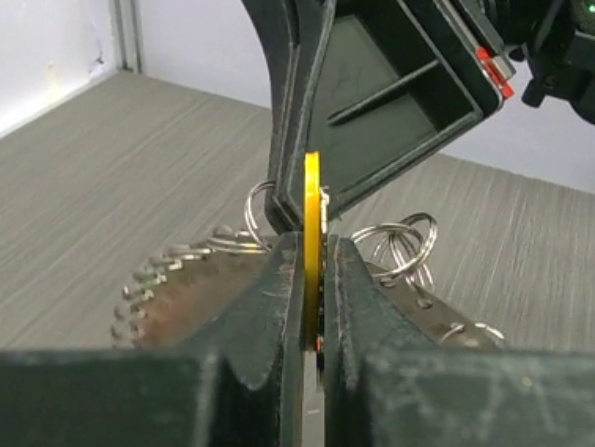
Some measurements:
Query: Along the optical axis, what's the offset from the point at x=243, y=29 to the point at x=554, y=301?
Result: -28 centimetres.
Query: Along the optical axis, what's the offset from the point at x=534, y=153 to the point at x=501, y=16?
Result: -47 centimetres.
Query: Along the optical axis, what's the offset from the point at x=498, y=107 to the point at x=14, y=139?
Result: 50 centimetres.
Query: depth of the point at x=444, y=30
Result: 20 centimetres.
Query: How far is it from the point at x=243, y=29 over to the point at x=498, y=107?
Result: 65 centimetres.
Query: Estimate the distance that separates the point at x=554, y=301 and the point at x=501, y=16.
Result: 34 centimetres.
